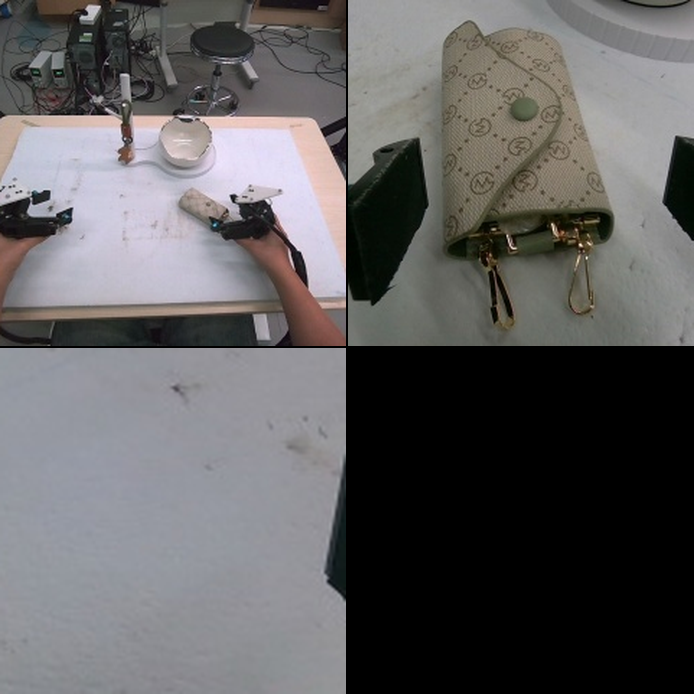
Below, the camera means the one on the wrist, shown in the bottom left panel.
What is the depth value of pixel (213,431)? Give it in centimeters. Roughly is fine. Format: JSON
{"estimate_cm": 23}
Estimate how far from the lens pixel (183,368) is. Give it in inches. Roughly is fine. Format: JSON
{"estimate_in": 10}
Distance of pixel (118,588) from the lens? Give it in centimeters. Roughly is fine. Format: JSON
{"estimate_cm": 18}
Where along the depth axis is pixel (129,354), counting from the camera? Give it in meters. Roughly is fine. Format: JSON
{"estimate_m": 0.25}
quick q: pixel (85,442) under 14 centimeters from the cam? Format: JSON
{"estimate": false}
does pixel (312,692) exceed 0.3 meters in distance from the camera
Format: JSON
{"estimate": false}
